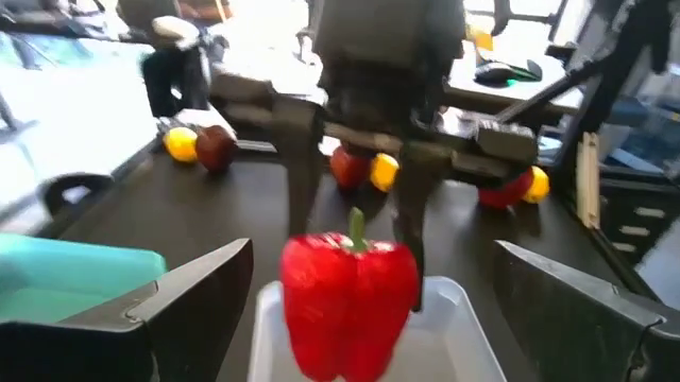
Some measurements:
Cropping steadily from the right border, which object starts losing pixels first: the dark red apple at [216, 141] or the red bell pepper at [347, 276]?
The red bell pepper

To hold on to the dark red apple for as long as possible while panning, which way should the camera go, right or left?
Left

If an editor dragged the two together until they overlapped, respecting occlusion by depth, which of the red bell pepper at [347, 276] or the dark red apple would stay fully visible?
The red bell pepper

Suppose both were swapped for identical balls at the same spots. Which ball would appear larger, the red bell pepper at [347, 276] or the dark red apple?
The red bell pepper

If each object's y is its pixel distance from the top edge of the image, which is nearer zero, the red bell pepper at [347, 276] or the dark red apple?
The dark red apple

